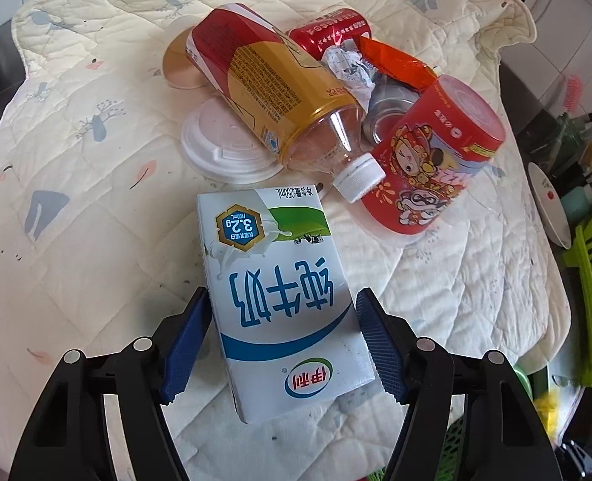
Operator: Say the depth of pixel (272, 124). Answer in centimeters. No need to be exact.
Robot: 14 cm
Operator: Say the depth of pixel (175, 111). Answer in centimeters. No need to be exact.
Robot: 20 cm
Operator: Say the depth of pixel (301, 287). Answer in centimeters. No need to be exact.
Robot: 11 cm
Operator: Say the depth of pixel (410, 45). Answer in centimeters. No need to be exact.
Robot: 25 cm
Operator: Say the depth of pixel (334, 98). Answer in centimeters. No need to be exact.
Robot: 13 cm
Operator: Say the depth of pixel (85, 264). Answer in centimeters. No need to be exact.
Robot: 13 cm
